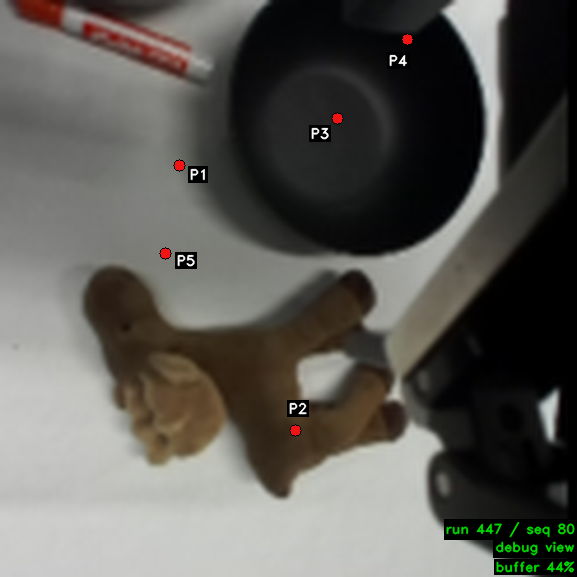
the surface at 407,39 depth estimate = 38.8 cm
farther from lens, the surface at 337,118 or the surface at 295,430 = The surface at 337,118
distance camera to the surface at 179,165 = 37.8 cm
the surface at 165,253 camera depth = 37.7 cm
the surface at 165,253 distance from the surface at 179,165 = 6.0 cm
